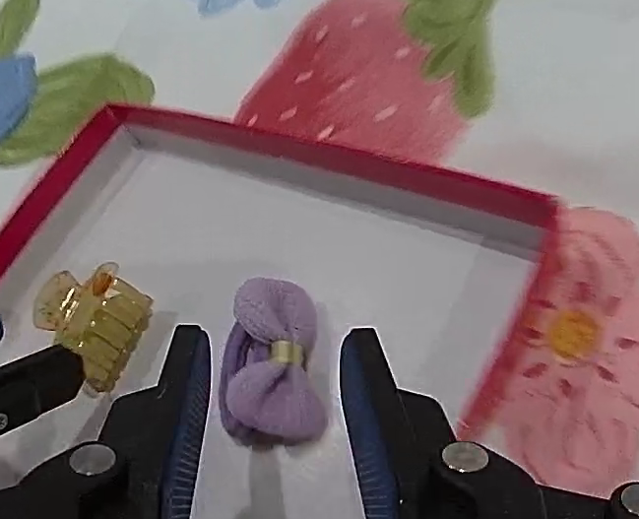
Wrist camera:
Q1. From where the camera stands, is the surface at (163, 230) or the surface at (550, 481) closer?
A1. the surface at (550, 481)

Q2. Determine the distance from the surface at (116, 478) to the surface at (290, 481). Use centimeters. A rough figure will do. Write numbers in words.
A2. ten centimetres

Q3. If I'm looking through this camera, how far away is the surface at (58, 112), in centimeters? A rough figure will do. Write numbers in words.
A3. thirty centimetres

